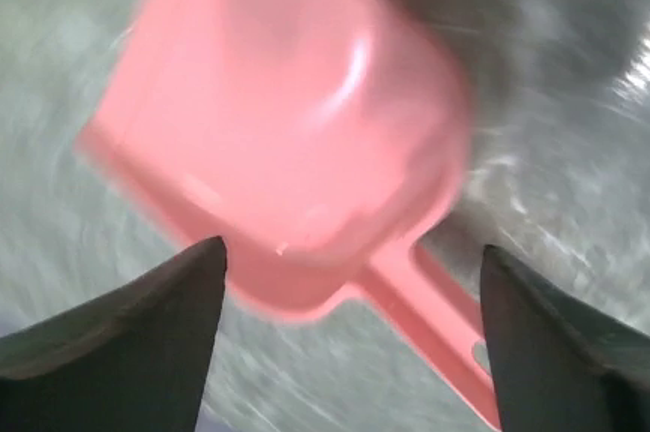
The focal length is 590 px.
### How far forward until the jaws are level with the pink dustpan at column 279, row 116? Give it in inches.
2.8 inches.

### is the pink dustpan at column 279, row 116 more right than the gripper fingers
Nope.

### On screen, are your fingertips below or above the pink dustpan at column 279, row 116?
Below.

